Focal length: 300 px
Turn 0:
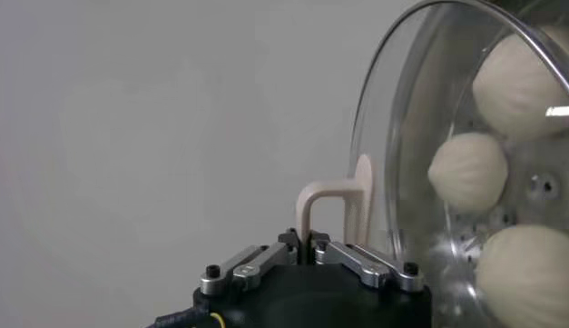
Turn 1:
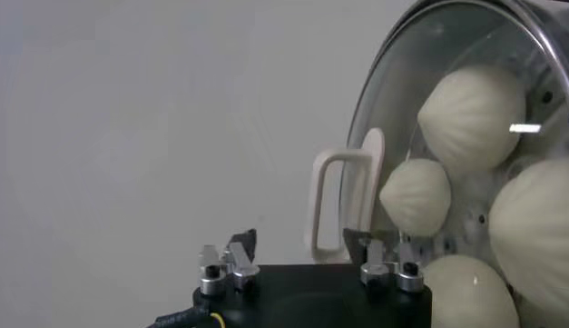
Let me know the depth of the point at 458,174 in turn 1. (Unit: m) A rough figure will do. 0.26
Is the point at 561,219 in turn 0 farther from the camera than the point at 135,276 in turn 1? Nope.
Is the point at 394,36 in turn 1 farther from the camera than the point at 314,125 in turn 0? Nope.
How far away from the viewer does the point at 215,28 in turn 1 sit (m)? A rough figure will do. 0.49
